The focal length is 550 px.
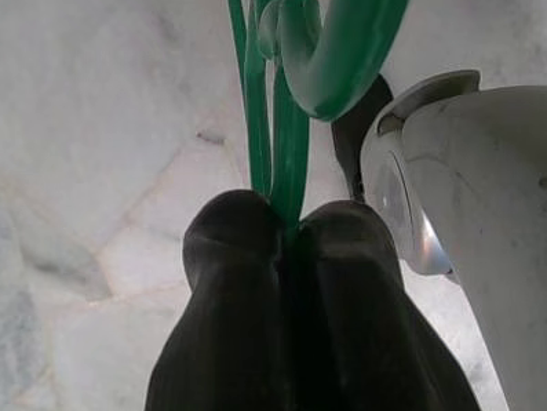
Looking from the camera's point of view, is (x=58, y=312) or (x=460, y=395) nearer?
(x=460, y=395)

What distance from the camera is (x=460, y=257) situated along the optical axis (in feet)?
0.617

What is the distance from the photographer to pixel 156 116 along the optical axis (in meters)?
0.611

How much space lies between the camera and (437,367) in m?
0.068

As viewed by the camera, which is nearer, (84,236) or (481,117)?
(481,117)

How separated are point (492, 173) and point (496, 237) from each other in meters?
0.023

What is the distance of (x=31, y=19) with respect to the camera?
1.953 feet

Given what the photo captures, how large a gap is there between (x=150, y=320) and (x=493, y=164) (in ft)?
1.854

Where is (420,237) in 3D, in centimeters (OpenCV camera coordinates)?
(8.0, 1.8, 31.2)

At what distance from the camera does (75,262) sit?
661mm

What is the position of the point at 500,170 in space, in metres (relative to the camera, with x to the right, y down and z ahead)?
(0.068, -0.010, 0.171)

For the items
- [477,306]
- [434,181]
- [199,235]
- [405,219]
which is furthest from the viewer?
[405,219]

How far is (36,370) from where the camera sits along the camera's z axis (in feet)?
2.284

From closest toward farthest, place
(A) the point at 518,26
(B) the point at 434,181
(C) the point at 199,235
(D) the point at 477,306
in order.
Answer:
(C) the point at 199,235, (D) the point at 477,306, (B) the point at 434,181, (A) the point at 518,26

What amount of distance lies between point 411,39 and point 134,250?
38.6 centimetres

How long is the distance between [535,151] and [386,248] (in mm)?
96

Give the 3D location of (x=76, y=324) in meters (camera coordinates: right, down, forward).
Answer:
(-0.245, 0.148, 0.680)

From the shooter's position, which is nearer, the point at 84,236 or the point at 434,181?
the point at 434,181

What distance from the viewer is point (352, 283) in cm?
7.3

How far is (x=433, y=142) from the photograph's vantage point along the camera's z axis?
9.15 inches

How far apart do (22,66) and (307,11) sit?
60.6 centimetres

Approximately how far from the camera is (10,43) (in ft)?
1.978

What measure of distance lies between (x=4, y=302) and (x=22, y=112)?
9.42 inches
